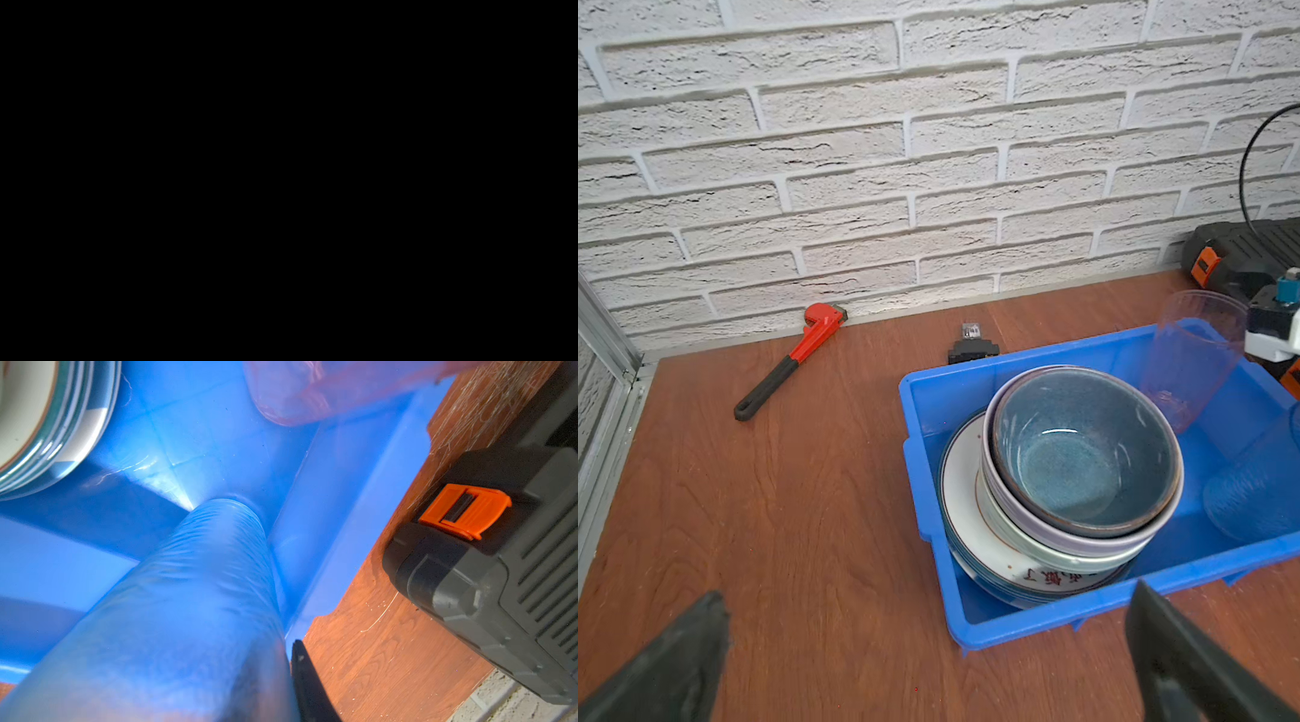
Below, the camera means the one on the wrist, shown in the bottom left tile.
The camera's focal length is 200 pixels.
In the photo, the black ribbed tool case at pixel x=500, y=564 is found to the right of the gripper.
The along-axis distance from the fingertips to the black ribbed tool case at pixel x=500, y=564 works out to 5 cm.
